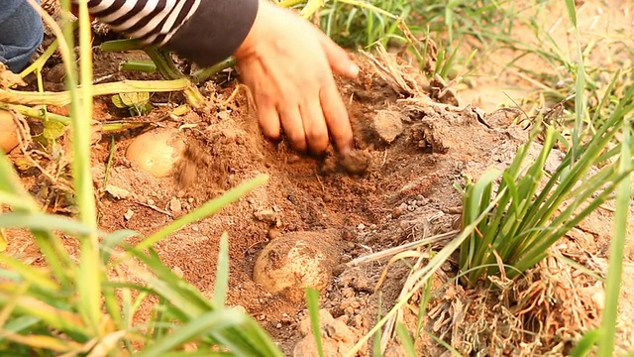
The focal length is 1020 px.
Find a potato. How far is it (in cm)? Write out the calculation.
Pixel: (296, 264)
Opposite edges: (254, 280), (337, 248)
Size in pixels = sqrt((337 - 254)**2 + (280 - 248)**2) = 89 px
Physical size ~ 9.3 cm
Distance from the camera = focal length * physical size / size in pixels = 1020 * 9.3 / 89 = 106.6 cm
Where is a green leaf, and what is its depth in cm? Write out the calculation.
Pixel: (222, 272)
Opposite edges: (219, 306), (225, 232)
Size in pixels = sqrt((225 - 219)**2 + (306 - 232)**2) = 74 px
Physical size ~ 5.9 cm
Distance from the camera = focal length * physical size / size in pixels = 1020 * 5.9 / 74 = 81.3 cm
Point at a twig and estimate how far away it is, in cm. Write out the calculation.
Pixel: (399, 249)
Opposite edges: (346, 265), (459, 231)
Size in pixels = sqrt((459 - 346)**2 + (265 - 231)**2) = 118 px
Physical size ~ 11.6 cm
Distance from the camera = focal length * physical size / size in pixels = 1020 * 11.6 / 118 = 100.3 cm
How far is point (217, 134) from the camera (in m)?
1.215
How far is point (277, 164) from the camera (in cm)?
125.4
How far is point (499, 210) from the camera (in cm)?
94.5
